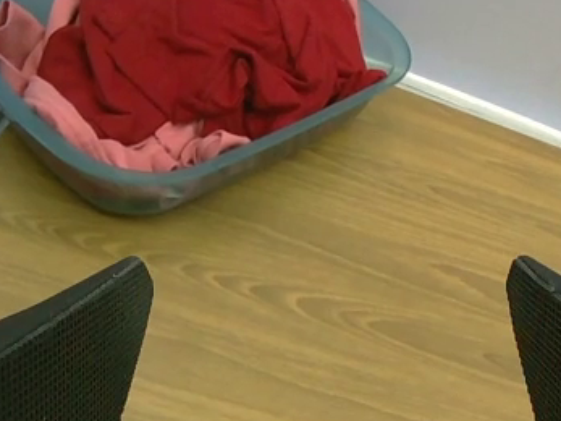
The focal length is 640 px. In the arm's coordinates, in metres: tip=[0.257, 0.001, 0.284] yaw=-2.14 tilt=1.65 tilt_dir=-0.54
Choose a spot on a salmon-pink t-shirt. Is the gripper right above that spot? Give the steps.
Salmon-pink t-shirt: at (10, 33)
Spot straight below the gripper: below the image
Gap right in the image ≈ -0.194 m
Gap up in the image ≈ 0.320 m
Image right, in the arm's axes = (cos(yaw), sin(yaw)) = (cos(-2.14), sin(-2.14)) = (-0.539, -0.842)
Image up, in the arm's axes = (-sin(yaw), cos(yaw)) = (0.842, -0.539)
Move = gap right · image right + gap up · image up = -0.194 · (-0.539, -0.842) + 0.320 · (0.842, -0.539) = (0.374, -0.009) m
Goal = tip + move = (0.257, 0.001) + (0.374, -0.009) = (0.631, -0.008) m
Length of the move = √(0.374² + (-0.009)²) = 0.374 m
Lined up (within 0.02 m)? 0.374 ≥ 0.02, so no
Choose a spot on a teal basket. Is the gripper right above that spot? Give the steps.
Teal basket: at (156, 195)
Spot straight below the gripper: below the image
Gap right in the image ≈ -0.061 m
Gap up in the image ≈ 0.207 m
Image right, in the arm's axes = (cos(yaw), sin(yaw)) = (cos(-2.14), sin(-2.14)) = (-0.539, -0.842)
Image up, in the arm's axes = (-sin(yaw), cos(yaw)) = (0.842, -0.539)
Move = gap right · image right + gap up · image up = -0.061 · (-0.539, -0.842) + 0.207 · (0.842, -0.539) = (0.207, -0.060) m
Goal = tip + move = (0.257, 0.001) + (0.207, -0.060) = (0.464, -0.059) m
Length of the move = √(0.207² + (-0.060)²) = 0.216 m
Lined up (within 0.02 m)? 0.216 ≥ 0.02, so no
